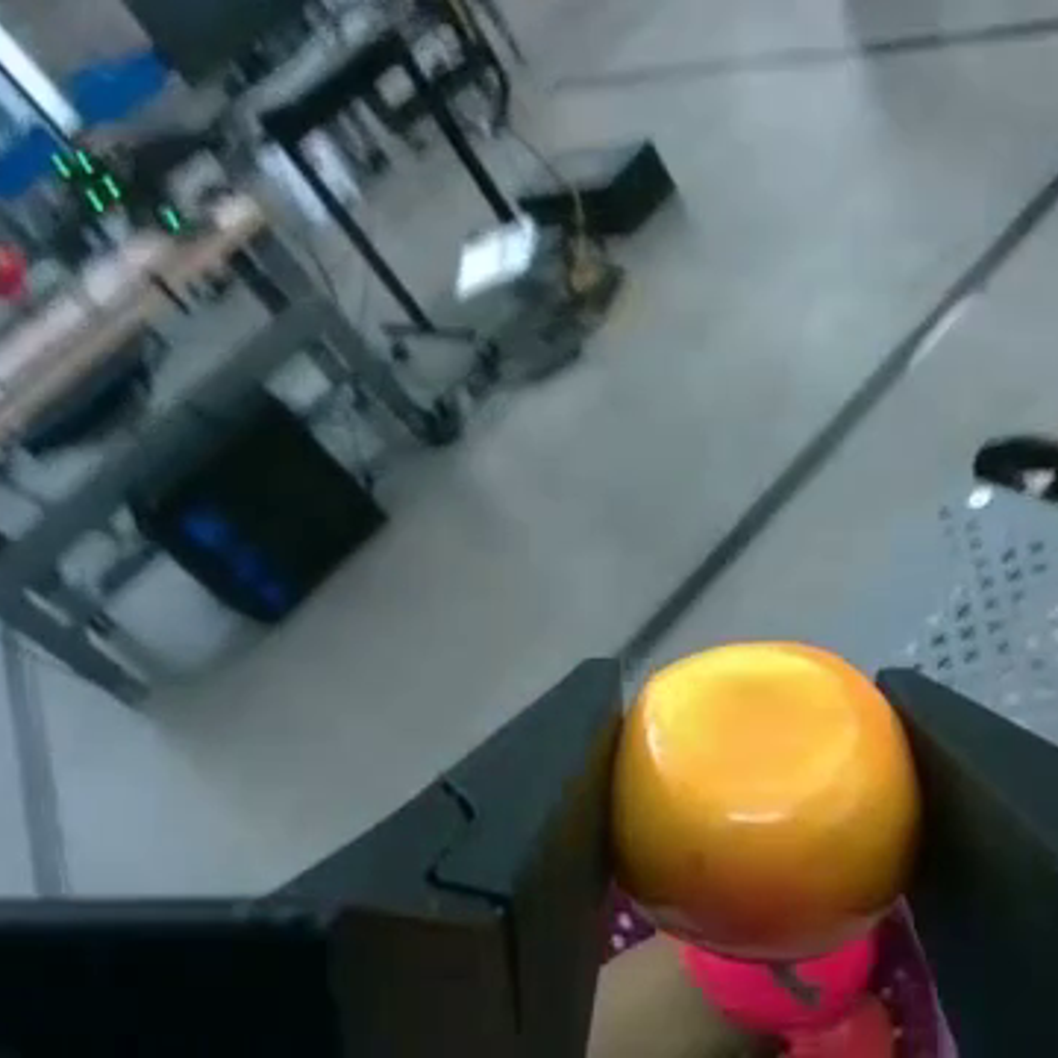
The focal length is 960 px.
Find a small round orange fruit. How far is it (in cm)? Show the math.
Position in the image: (762, 803)
Edges: (765, 645), (765, 956)
Apparent size = 956 - 645 = 311 px
Physical size ≈ 2.6 cm
Distance from the camera = focal length × physical size / apparent size = 960 × 2.6 / 311 = 8.0 cm
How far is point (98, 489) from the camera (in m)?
2.598
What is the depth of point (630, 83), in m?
4.530
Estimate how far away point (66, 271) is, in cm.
273.1
